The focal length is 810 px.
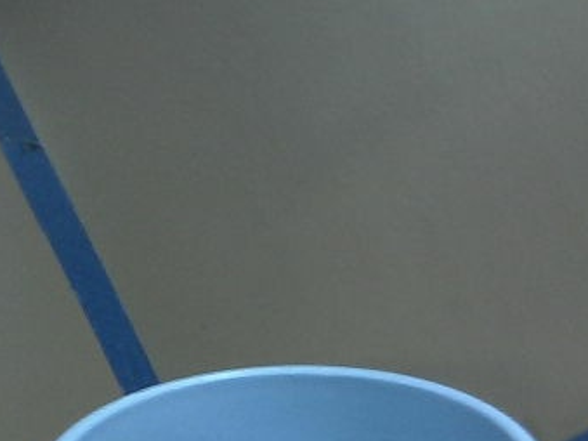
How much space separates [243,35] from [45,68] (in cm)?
5.4

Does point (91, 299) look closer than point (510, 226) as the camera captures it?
Yes

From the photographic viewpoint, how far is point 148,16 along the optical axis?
0.717ft

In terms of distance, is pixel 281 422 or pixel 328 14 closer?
pixel 281 422

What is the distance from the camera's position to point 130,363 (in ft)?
0.690

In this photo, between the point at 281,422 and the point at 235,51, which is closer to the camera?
the point at 281,422

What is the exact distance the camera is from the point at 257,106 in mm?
222

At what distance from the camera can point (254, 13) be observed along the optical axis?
0.733ft

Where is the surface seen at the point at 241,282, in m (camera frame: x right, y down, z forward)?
(-0.014, 0.017, 0.217)

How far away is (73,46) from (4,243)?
5.6 cm

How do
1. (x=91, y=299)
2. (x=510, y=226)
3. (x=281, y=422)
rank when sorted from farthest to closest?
(x=510, y=226), (x=91, y=299), (x=281, y=422)

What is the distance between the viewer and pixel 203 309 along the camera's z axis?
215mm

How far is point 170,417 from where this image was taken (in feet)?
0.531

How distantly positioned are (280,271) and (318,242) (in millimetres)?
13

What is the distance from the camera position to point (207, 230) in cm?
21.7

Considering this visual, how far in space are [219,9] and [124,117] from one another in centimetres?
3.9

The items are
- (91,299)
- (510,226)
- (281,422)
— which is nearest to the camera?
(281,422)

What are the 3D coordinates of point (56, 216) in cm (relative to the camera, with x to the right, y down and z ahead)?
(-6.3, -0.1, 21.0)

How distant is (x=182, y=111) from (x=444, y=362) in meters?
0.099

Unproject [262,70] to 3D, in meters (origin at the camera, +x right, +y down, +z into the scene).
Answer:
(-0.009, -0.041, 0.223)

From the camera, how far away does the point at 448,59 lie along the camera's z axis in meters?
0.232

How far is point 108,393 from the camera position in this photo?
0.209 metres

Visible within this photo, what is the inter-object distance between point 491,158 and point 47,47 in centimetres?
12.5
